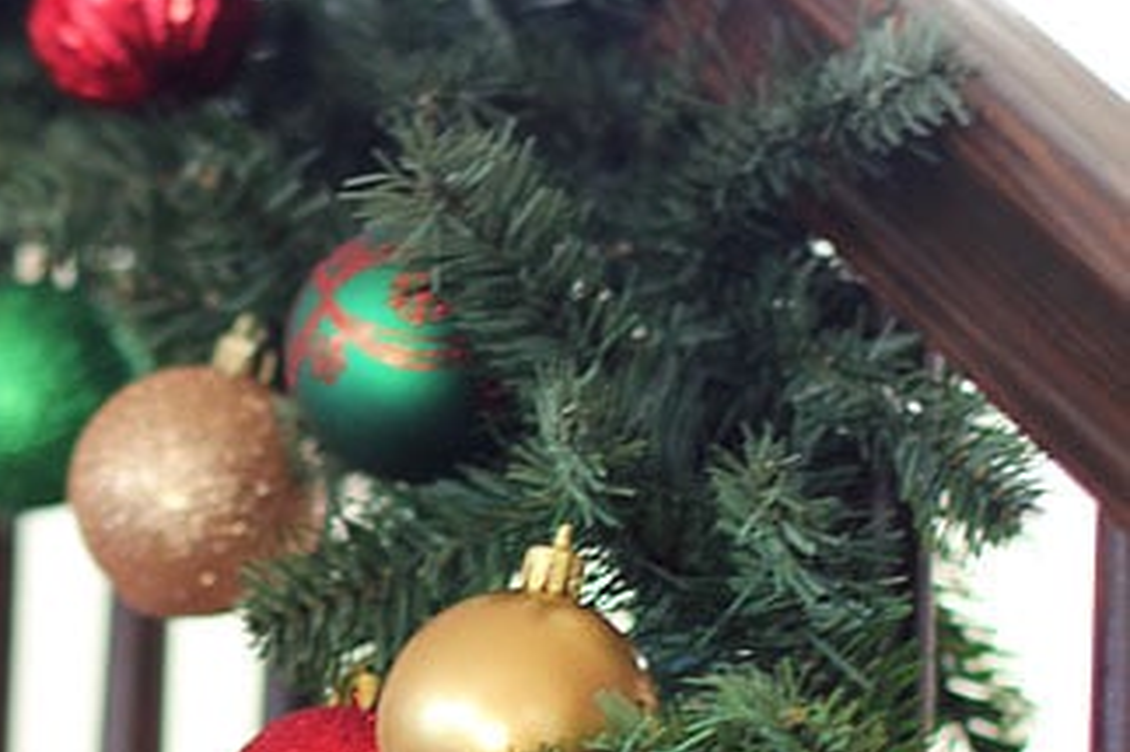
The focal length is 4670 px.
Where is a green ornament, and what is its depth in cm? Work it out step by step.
Location: (379, 369)
Edges: (327, 257), (435, 473)
Size in pixels = √((435 − 327)² + (473 − 257)²) = 241 px
Physical size ≈ 5.7 cm
Depth = focal length × physical size ÷ size in pixels = 4670 × 5.7 ÷ 241 = 110.5 cm
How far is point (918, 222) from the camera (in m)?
1.034
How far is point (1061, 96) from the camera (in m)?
1.011
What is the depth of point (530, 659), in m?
1.008
